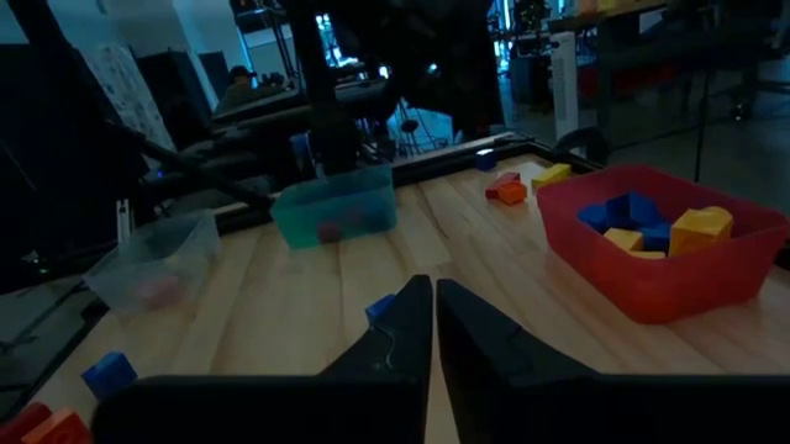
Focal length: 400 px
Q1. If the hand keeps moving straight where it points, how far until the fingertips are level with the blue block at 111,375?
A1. ~20.9 cm.

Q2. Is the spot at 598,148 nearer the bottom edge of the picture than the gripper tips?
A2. No.

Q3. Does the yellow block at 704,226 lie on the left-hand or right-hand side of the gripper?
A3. Right.

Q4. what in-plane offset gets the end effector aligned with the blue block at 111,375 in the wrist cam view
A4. 28.5 cm left / 21.3 cm down.

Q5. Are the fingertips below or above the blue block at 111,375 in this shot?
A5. Above.

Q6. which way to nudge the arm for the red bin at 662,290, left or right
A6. Right.

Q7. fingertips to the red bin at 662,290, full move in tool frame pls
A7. 18.6 cm right / 9.5 cm down / 16.6 cm forward.

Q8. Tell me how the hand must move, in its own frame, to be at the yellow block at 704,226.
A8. 23.0 cm right / 5.6 cm down / 19.8 cm forward.

